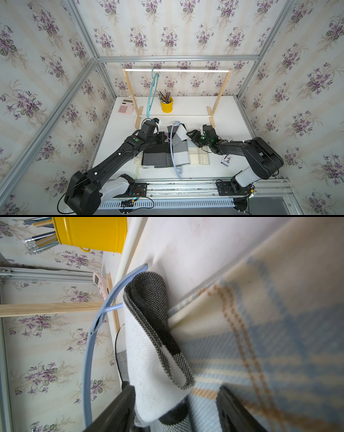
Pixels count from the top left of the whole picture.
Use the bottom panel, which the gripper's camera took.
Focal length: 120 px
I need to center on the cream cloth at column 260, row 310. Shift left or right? right
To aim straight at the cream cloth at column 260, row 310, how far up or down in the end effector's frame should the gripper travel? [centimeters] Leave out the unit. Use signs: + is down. -6.5
